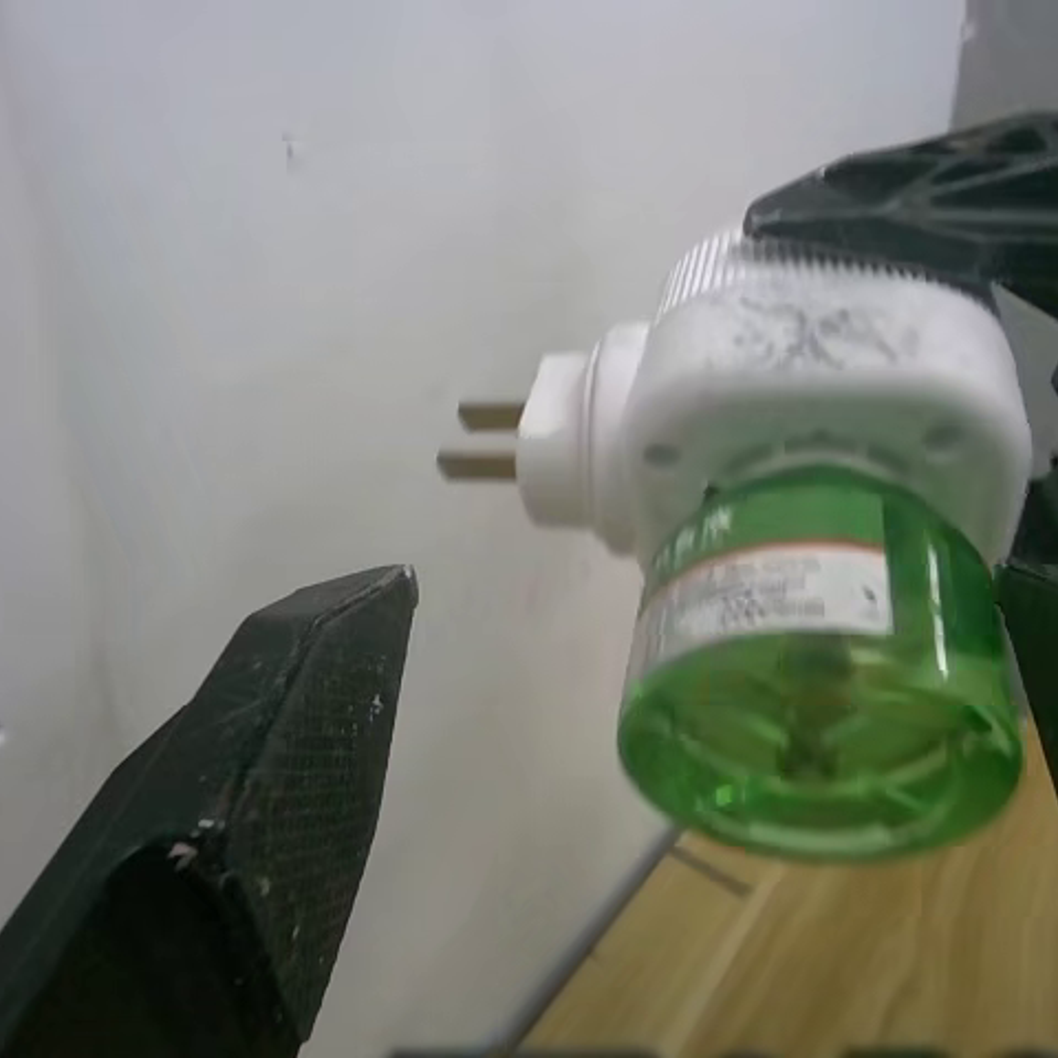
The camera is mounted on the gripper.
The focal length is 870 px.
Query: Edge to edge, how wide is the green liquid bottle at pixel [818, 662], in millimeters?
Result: About 38 mm.
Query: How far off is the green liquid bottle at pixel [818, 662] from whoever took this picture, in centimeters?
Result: About 8.1 cm.
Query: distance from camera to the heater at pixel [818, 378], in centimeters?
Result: About 8.9 cm.
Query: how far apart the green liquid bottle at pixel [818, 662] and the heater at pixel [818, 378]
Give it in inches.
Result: About 1.1 in.
